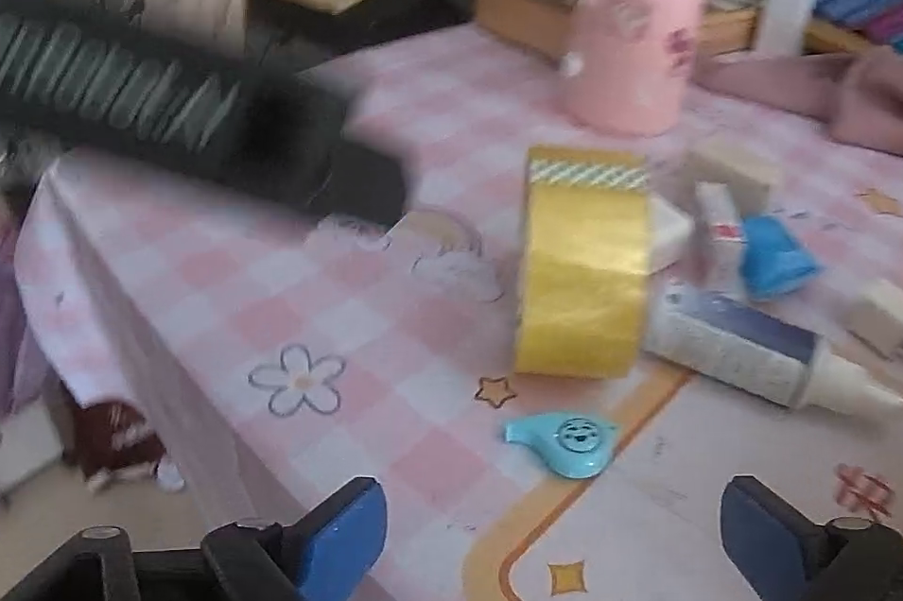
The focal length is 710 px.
If the photo is cropped starting at the lower edge, would the blurred black ribbed bar be removed before the tape roll?
Answer:
no
Taking image rows numbered from the bottom, is the row of the tape roll minus the row of the blurred black ribbed bar negative or positive?
Answer:
negative
To bring the camera into contact with one of the white tube or the blurred black ribbed bar, which needs less travel?
Answer:
the blurred black ribbed bar
If the white tube shifted slightly left in the frame, would the horizontal distance between the white tube and the blurred black ribbed bar shrink?
Answer:
yes
Supposing the image were spun a quarter turn twice, would the white tube lie to the left or right of the tape roll?
Answer:
left
From the camera's viewpoint, would 'go right of the blurred black ribbed bar' be a good hint for finding the tape roll?
Answer:
yes
